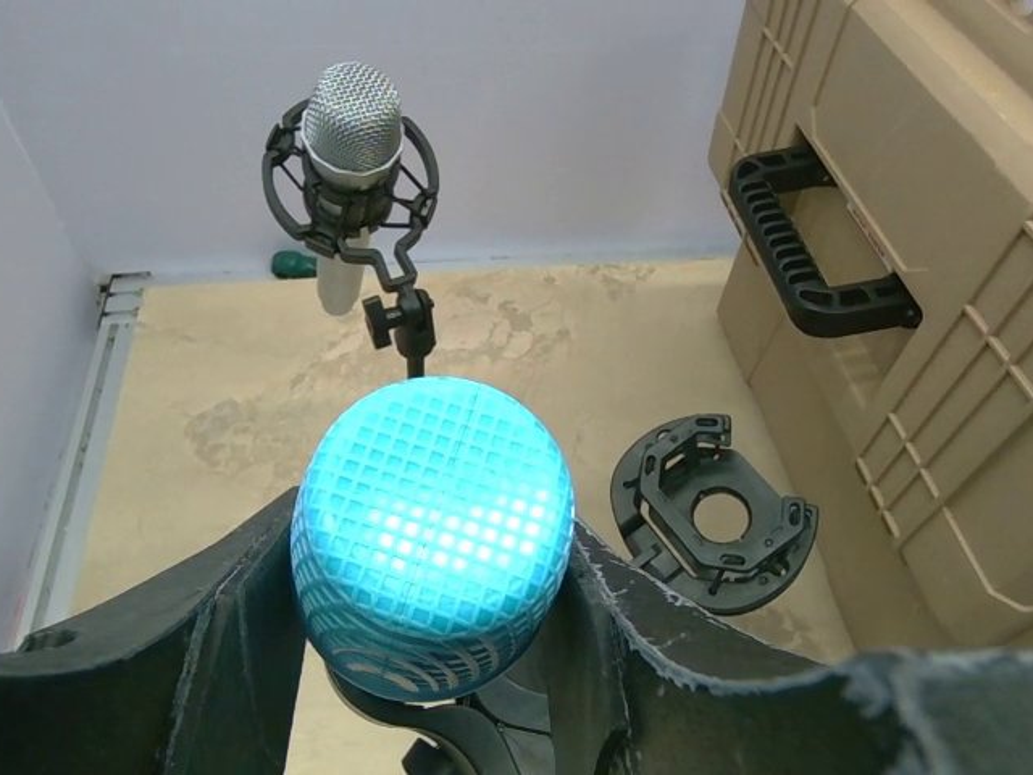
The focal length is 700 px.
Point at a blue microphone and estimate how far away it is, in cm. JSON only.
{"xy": [433, 509], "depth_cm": 9.0}
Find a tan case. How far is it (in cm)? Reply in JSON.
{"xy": [956, 423], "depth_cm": 31.9}
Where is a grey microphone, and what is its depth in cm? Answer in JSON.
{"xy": [352, 113], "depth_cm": 30.9}
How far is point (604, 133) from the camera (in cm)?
69.6
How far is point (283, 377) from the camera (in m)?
0.682
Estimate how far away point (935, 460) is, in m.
0.339
